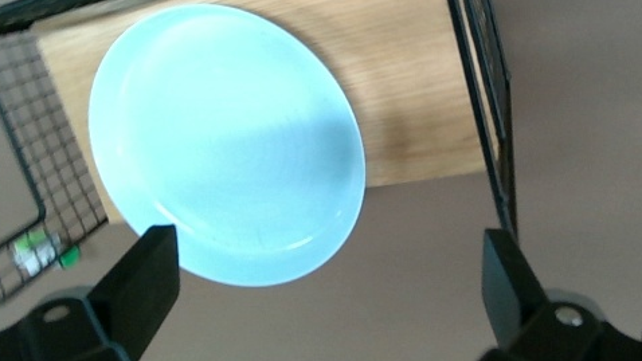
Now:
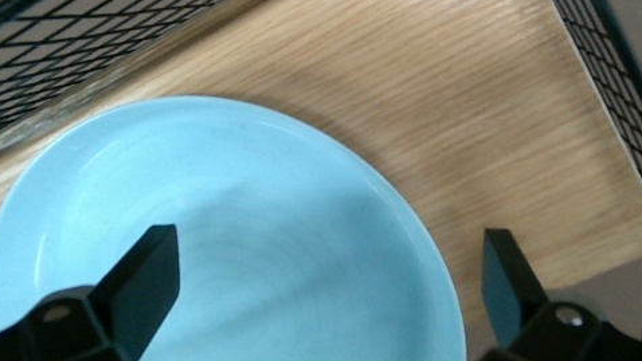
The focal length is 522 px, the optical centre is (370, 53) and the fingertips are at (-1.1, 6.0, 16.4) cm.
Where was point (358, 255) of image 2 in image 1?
[316, 126]
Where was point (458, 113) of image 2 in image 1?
[394, 57]
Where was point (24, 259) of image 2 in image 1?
[117, 82]
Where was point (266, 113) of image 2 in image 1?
[278, 29]
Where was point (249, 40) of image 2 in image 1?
out of view
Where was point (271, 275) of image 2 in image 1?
[263, 126]
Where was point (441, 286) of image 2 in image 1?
[359, 156]
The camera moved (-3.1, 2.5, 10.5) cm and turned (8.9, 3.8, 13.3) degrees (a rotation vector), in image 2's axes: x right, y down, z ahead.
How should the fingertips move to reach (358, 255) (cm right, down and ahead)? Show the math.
Same point in image 1: (316, 126)
Lens distortion: small
With the camera's turn undone = (316, 126) rotated by (-8.9, -3.8, -13.3) degrees = (307, 227)
Disparity in x = 307 - 358 = -51 px
Pixels from centre = 307 - 370 = -63 px
Depth = (focal length * move right - pixels from centre * move ahead) / disparity = (522 * (-3.1) - (-63) * 10.5) / (-51) = (-1618.2 - (-661.5)) / (-51) = -956.7 / (-51) = 18.8 cm
Right of the camera = (x - centre x) * depth / focal length = (358 - 370) * 18.8 / 522 = -0.4 cm
Down from the camera = (y - centre y) * depth / focal length = (255 - 53) * 18.8 / 522 = 7.3 cm
From the fingertips = (right, down, depth) - fingertips = (-0.4, 7.3, 18.8) - (-1.1, 6.0, 16.4) = (0.7, 1.3, 2.4) cm
Between the fingers? no
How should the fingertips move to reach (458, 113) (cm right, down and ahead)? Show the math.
Same point in image 1: (394, 57)
Lens distortion: small
With the camera's turn undone = (394, 57) rotated by (-8.9, -3.8, -13.3) degrees = (369, 136)
Disparity in x = 369 - 458 = -89 px
Pixels from centre = 369 - 370 = -1 px
Depth = (focal length * move right - pixels from centre * move ahead) / disparity = (522 * (-3.1) - (-1) * 10.5) / (-89) = (-1618.2 - (-10.5)) / (-89) = -1607.7 / (-89) = 18.1 cm
Right of the camera = (x - centre x) * depth / focal length = (458 - 370) * 18.1 / 522 = 3.1 cm
Down from the camera = (y - centre y) * depth / focal length = (113 - 53) * 18.1 / 522 = 2.1 cm
From the fingertips = (right, down, depth) - fingertips = (3.1, 2.1, 18.1) - (-1.1, 6.0, 16.4) = (4.2, -3.9, 1.7) cm
Between the fingers? no
